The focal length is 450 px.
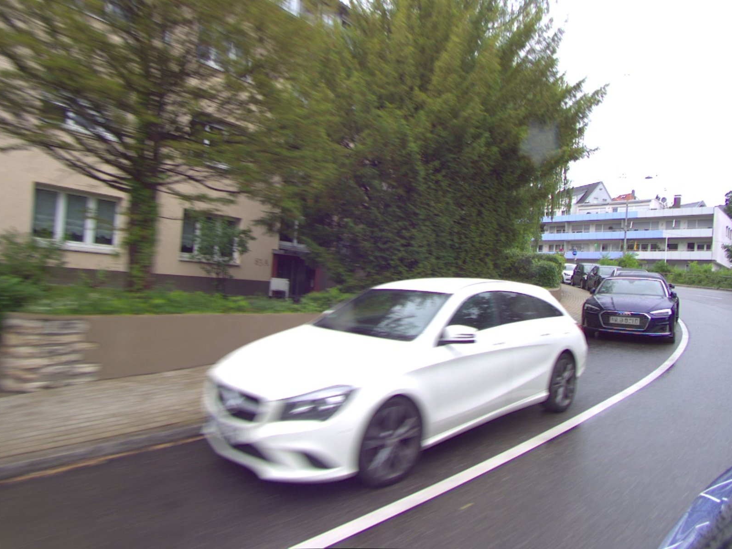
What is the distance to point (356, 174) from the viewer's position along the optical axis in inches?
402

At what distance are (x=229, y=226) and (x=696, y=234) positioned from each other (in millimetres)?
64294

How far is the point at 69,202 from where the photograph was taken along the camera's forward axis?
35.5 ft

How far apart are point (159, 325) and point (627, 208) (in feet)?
234

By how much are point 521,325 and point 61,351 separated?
4884mm

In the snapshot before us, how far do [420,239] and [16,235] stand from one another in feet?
26.8

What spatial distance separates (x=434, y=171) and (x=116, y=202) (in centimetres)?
820

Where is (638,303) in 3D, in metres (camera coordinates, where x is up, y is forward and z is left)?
(-0.59, 10.03, -5.87)

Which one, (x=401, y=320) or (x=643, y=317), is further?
(x=643, y=317)

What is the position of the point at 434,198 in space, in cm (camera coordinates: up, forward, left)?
(144, 892, -134)

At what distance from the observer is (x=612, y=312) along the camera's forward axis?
33.5 feet

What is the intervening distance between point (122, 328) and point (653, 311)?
396 inches

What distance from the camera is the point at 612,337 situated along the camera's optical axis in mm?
10240

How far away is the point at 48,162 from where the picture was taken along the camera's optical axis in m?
10.2

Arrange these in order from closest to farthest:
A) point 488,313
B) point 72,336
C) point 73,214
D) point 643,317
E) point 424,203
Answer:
point 488,313
point 72,336
point 424,203
point 643,317
point 73,214

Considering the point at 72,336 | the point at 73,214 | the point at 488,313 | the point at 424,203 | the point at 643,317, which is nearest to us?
the point at 488,313

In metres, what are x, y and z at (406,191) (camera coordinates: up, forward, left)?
(1.55, 8.78, -0.79)

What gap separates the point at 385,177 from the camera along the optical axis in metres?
8.81

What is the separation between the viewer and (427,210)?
887 centimetres

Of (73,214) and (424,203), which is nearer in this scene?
(424,203)

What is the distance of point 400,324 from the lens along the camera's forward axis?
5488 millimetres

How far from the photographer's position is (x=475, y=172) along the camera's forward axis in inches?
376

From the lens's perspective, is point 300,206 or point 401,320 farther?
point 300,206
